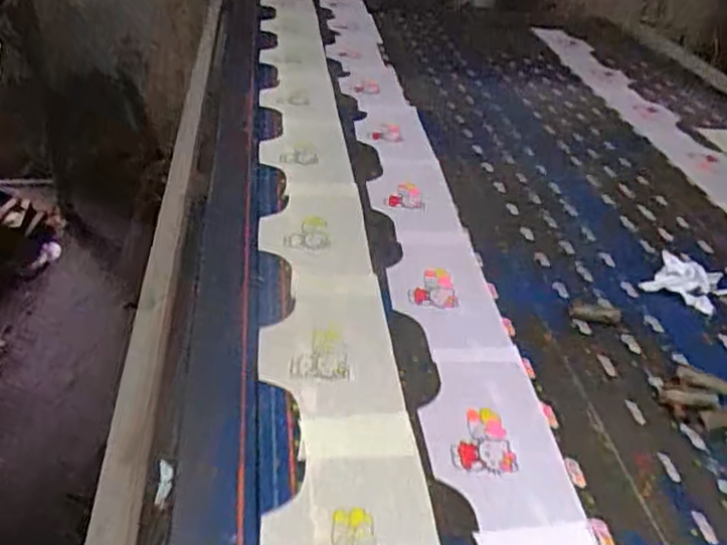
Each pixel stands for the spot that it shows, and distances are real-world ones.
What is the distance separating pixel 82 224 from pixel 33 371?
586 millimetres

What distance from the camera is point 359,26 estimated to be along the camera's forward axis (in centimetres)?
204.4

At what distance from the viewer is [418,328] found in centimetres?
88.8

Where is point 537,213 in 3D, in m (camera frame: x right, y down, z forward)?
(0.294, -0.099, 1.196)

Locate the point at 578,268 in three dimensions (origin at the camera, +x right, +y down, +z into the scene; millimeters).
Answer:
(314, -5, 1034)

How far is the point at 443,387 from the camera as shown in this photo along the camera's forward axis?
0.80 metres

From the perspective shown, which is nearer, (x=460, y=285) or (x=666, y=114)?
(x=460, y=285)

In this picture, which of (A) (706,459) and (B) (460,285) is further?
(B) (460,285)

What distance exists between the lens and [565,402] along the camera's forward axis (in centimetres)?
79.4

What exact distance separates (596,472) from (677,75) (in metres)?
1.63

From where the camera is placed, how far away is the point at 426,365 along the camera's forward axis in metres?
0.83

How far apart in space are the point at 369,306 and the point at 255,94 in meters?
0.77

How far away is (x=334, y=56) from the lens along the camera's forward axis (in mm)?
1834

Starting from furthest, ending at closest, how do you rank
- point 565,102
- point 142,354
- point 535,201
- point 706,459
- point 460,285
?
point 565,102, point 535,201, point 460,285, point 142,354, point 706,459

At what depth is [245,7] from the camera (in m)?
2.24

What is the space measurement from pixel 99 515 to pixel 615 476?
484 millimetres

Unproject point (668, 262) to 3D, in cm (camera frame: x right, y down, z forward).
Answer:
(43.8, -1.4, 101.3)

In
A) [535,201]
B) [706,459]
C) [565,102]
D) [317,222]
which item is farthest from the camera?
[565,102]

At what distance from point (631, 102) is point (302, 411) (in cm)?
144.9

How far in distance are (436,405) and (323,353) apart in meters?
0.15

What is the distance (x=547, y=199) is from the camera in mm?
1224

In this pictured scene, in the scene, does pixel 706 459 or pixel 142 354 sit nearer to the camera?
pixel 706 459

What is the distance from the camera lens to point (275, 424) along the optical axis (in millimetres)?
744
